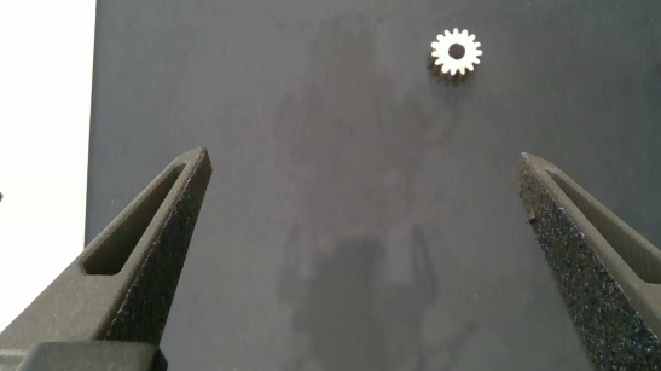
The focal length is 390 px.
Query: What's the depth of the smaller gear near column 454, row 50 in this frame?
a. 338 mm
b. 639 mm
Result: a. 338 mm
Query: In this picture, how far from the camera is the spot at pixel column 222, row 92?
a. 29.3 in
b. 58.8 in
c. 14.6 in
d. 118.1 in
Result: c. 14.6 in
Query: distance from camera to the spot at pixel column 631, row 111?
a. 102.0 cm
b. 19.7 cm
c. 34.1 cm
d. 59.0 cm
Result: c. 34.1 cm
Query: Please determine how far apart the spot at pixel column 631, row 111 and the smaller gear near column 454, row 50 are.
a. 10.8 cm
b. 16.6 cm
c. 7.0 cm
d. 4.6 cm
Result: b. 16.6 cm
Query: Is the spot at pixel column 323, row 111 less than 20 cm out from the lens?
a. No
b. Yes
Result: a. No
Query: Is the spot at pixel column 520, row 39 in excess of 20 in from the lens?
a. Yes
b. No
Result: b. No
